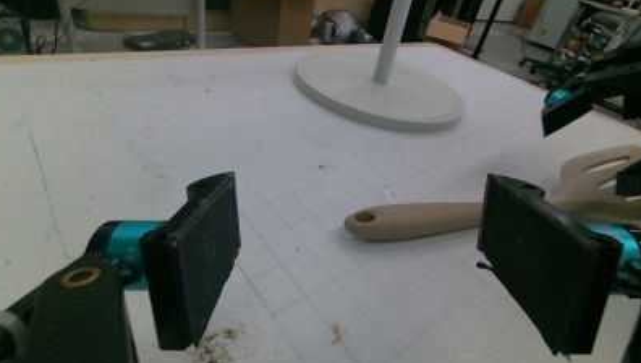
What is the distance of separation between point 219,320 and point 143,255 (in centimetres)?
10.7

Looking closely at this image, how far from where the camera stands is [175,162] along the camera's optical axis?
0.249 metres

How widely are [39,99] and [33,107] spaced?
1.5 centimetres

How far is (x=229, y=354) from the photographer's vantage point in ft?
0.496

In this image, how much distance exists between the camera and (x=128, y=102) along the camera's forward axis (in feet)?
0.995

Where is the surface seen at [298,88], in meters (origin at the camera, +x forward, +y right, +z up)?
(0.393, -0.024, 0.104)

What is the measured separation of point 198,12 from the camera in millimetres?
1757

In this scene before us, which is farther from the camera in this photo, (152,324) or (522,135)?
(522,135)

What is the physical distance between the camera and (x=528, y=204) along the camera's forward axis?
0.082 m

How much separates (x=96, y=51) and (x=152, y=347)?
2279 mm

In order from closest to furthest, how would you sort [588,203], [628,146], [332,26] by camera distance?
[588,203] → [628,146] → [332,26]

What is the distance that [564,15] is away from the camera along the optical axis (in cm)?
337.7

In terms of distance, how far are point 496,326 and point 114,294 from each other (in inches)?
7.48

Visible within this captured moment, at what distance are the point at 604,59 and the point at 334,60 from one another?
28.7 cm

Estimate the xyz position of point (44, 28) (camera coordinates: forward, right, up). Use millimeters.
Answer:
(1875, -1474, 818)

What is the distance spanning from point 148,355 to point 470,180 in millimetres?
265

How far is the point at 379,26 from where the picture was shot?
312.8 cm

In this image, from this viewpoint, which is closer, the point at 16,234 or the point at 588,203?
the point at 16,234

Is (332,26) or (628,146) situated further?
(332,26)

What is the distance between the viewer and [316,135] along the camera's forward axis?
1.036 ft

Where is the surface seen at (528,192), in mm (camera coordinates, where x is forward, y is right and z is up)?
(88, 53, -3)

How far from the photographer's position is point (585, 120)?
49.7cm

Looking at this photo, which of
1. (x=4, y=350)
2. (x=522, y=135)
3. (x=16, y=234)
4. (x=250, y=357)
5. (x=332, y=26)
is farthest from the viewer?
(x=332, y=26)
